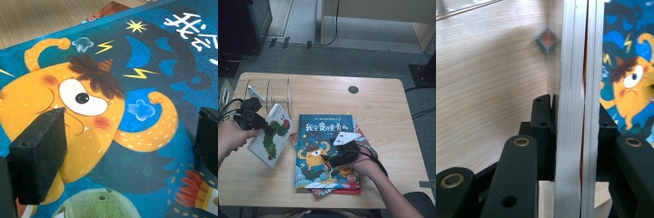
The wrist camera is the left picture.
Of the orange one-eyed monster at column 77, row 104 and the point at column 133, row 166, the shallower in depth is the point at column 133, row 166.
Measured in 3D, the distance from the blue picture book at column 177, row 77 to the point at column 214, row 113 is 0.05 meters.
The blue picture book at column 177, row 77 is at a depth of 0.13 meters.
In camera coordinates, the point at column 214, row 113 has a depth of 0.08 meters.
The point at column 190, row 18 appears at a camera distance of 0.17 meters.
The camera is separated from the point at column 147, row 75 by 0.13 meters.
In the real scene, the point at column 128, row 182 and the orange one-eyed monster at column 77, row 104 are separated by 0.05 meters, point to point.
